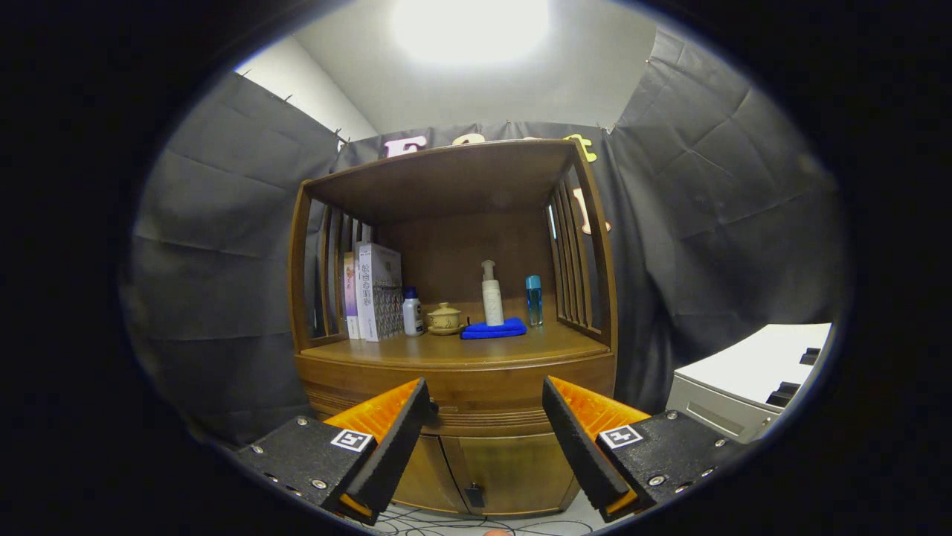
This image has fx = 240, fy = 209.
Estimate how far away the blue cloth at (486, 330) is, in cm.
50.2
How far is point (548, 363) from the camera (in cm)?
29.6
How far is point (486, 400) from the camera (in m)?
0.290
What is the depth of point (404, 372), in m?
0.307
